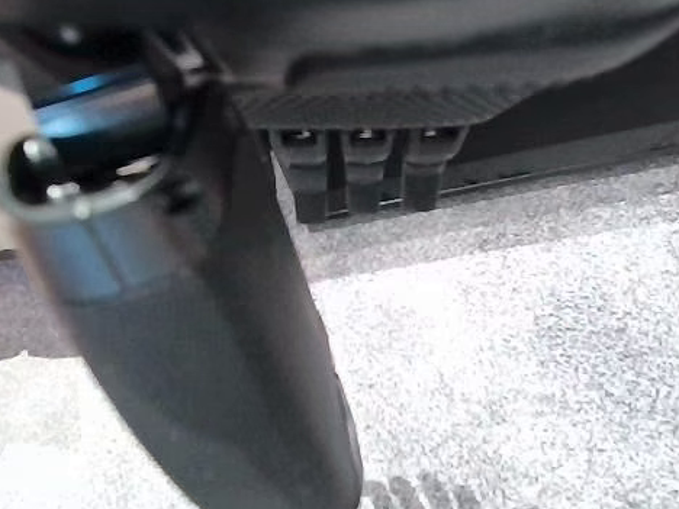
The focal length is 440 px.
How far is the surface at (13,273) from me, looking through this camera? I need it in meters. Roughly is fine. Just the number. 0.59
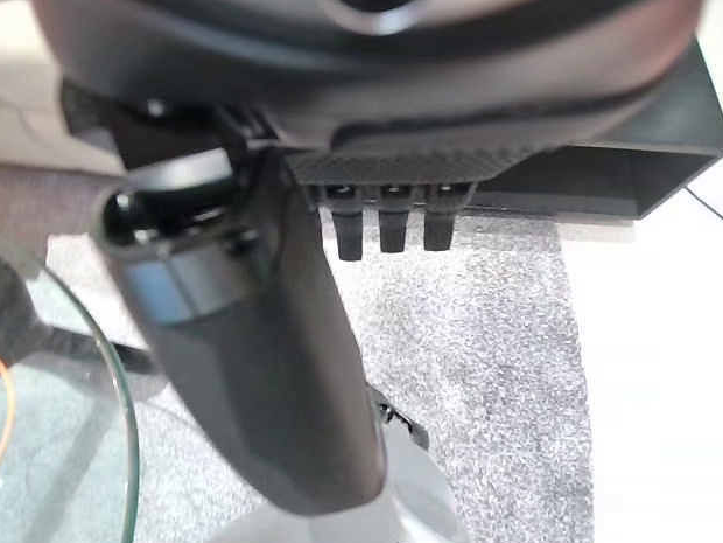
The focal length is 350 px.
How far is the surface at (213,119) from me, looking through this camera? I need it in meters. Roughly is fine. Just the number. 0.06
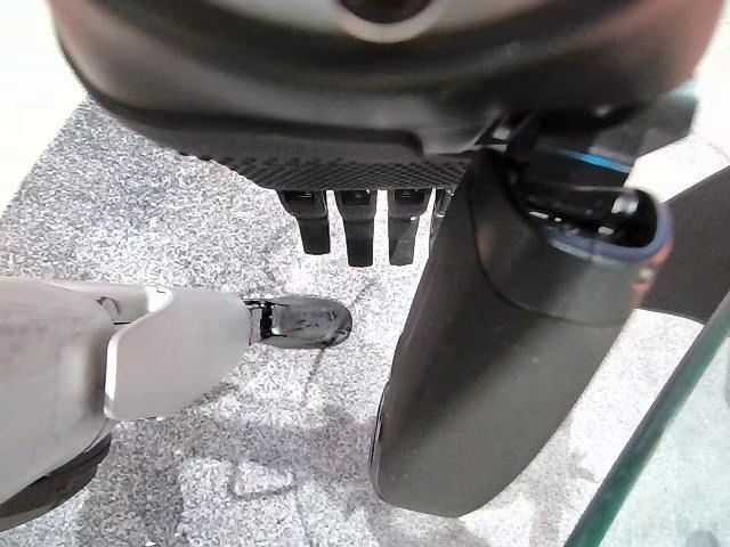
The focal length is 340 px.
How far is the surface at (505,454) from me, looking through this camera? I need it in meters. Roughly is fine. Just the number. 0.07
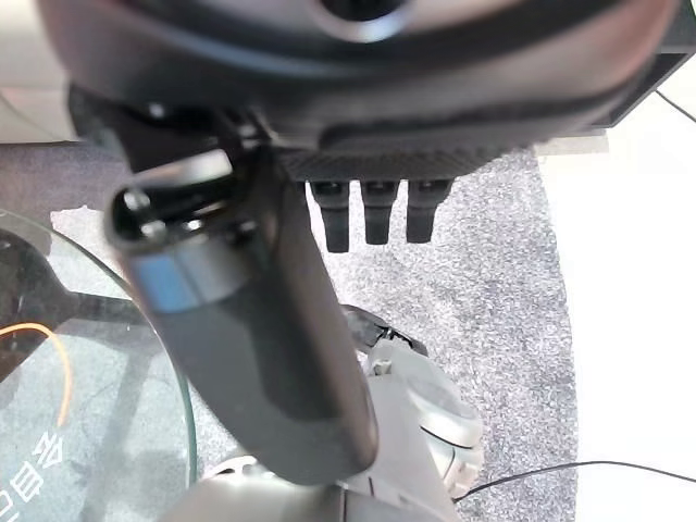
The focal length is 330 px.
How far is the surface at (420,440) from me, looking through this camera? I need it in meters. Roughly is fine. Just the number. 0.15
